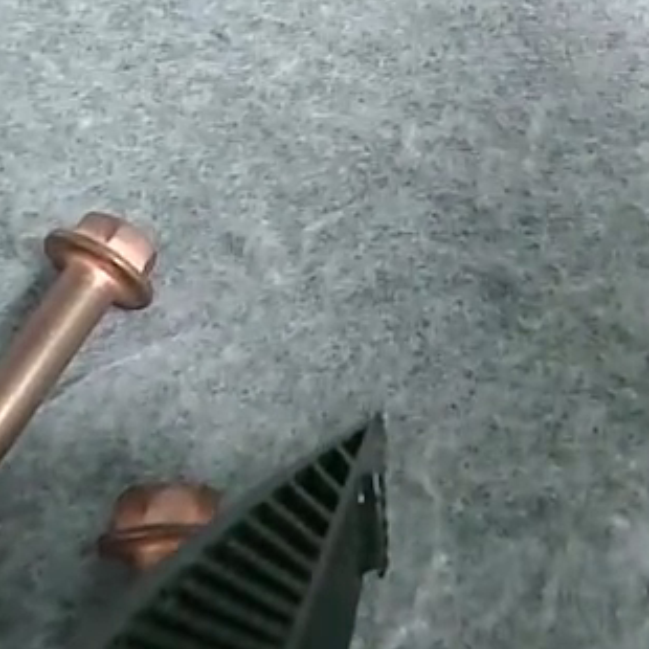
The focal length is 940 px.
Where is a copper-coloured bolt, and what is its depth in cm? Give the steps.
Pixel: (155, 516)
Opposite edges: (110, 555), (192, 484)
Size in pixels = √((192 − 110)² + (555 − 484)²) = 108 px
Real size ≈ 1.6 cm
Depth = focal length × real size / size in pixels = 940 × 1.6 / 108 = 13.9 cm
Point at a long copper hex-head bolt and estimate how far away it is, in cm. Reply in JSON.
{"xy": [103, 258], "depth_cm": 16.3}
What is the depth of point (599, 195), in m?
0.215
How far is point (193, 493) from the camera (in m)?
0.147
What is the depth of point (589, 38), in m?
0.242
